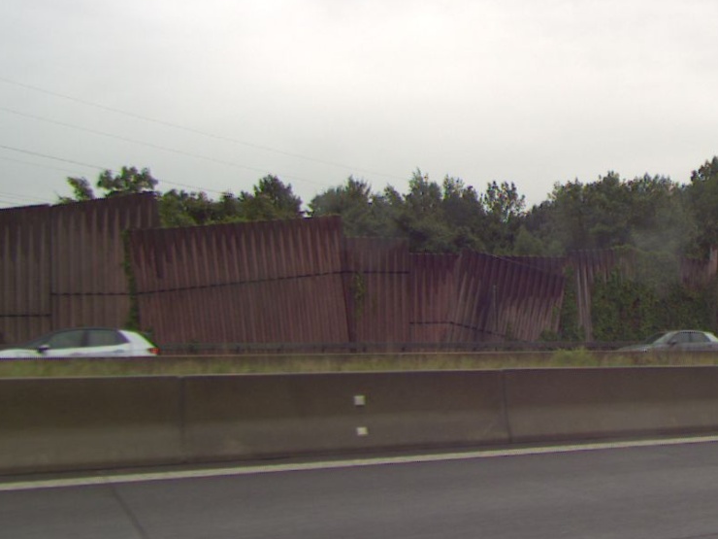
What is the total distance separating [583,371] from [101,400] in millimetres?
5323

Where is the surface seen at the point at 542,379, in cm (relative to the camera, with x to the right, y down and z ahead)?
(216, 124, 1108)

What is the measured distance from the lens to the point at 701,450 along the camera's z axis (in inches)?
369

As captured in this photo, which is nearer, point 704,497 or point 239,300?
point 704,497

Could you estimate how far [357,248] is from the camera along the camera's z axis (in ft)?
108

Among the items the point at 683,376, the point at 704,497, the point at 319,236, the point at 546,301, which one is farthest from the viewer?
the point at 546,301

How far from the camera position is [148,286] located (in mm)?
30531

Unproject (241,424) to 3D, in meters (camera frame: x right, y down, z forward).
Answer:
(-1.13, 1.49, 9.88)

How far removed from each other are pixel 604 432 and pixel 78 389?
564cm

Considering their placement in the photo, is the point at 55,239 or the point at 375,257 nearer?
the point at 55,239

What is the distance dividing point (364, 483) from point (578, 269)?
28582 mm

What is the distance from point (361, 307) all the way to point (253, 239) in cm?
415

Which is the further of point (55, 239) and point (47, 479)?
point (55, 239)

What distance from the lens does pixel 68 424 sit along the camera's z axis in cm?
942

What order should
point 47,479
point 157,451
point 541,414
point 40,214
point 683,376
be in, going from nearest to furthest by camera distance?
point 47,479 → point 157,451 → point 541,414 → point 683,376 → point 40,214

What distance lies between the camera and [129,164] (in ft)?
137

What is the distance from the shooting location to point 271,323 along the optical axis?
31.6 m

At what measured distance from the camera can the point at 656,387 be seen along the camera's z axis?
11644 mm

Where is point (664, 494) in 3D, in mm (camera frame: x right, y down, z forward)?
(2429, 1739, 7316)

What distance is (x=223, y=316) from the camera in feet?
102

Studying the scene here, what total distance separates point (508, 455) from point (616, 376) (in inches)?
110

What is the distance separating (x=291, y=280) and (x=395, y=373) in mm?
21602

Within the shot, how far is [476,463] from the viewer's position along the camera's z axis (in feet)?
28.8
